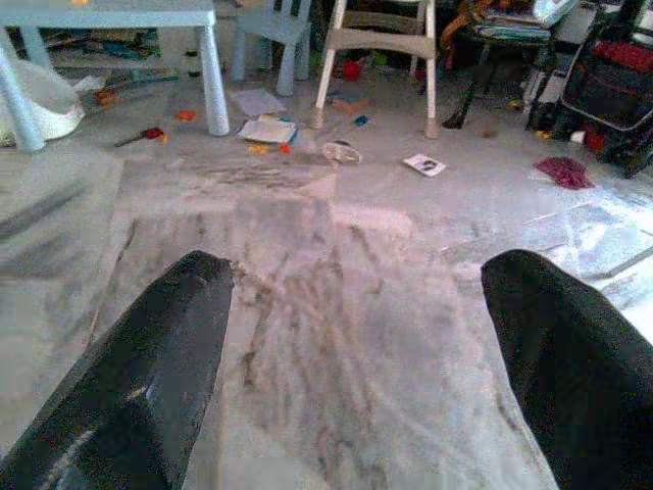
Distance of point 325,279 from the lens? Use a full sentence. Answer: Seen from the camera, point 325,279 lies at a depth of 113.3 centimetres.
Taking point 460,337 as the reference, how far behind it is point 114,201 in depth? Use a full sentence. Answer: Behind point 460,337, at a greater camera distance, sits point 114,201, by 24.7 centimetres.
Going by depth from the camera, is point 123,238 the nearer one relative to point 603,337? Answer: no
